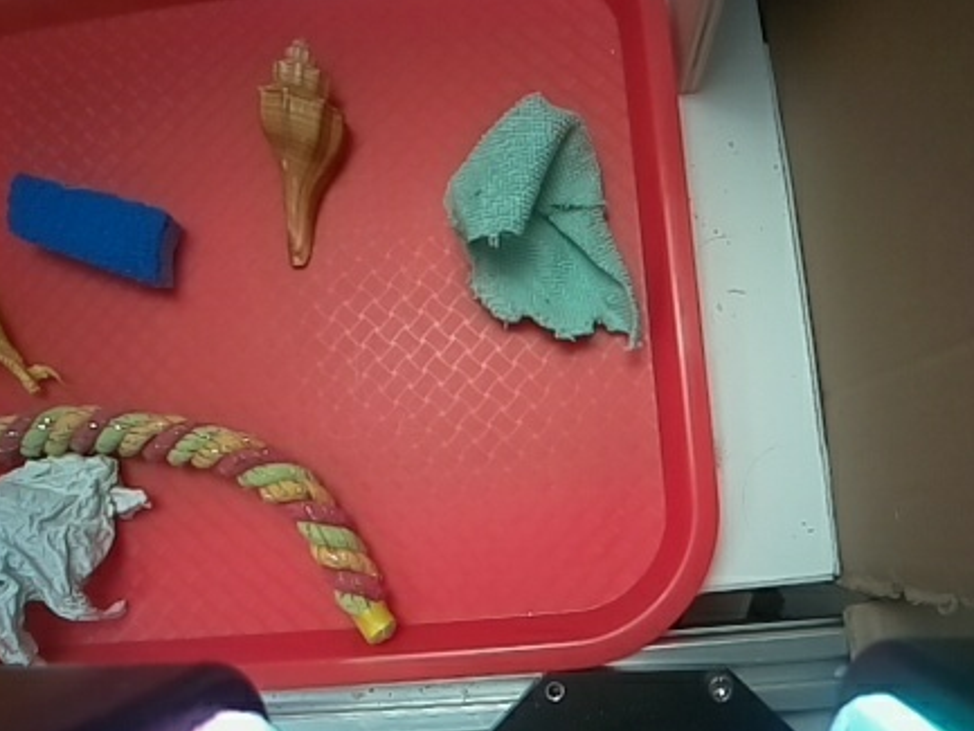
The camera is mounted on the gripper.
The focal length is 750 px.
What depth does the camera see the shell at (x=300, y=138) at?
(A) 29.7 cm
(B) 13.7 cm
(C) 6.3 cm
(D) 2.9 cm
(A)
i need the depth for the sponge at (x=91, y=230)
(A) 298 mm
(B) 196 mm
(A)
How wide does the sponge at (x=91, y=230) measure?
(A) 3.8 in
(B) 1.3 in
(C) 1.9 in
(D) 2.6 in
(B)
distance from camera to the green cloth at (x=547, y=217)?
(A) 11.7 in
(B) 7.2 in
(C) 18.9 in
(A)
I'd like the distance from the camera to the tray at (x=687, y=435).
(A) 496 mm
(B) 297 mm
(B)
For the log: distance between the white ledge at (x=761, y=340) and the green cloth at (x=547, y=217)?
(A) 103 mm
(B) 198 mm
(A)
